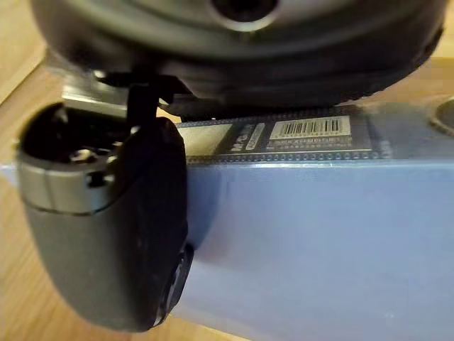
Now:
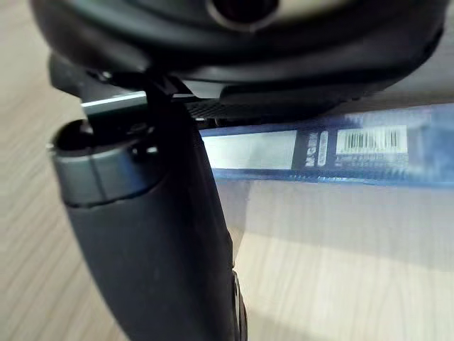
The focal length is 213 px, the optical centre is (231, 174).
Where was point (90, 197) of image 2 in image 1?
on the gripper
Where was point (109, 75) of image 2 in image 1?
on the gripper
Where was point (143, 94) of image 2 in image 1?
moved
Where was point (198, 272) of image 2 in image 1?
on the gripper
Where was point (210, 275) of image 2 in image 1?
on the gripper
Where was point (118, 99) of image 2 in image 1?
moved
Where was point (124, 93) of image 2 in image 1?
moved
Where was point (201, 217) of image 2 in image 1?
on the gripper
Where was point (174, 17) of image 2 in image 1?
on the gripper
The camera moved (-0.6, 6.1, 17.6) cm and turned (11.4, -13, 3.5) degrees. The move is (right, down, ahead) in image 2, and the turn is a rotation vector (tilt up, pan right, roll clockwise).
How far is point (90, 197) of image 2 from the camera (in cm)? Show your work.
Same point in image 1: it moves with the camera, so can't triangulate
Estimated depth ≈ 4.5 cm
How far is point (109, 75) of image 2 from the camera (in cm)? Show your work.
Same point in image 1: it moves with the camera, so can't triangulate
Estimated depth ≈ 4.6 cm
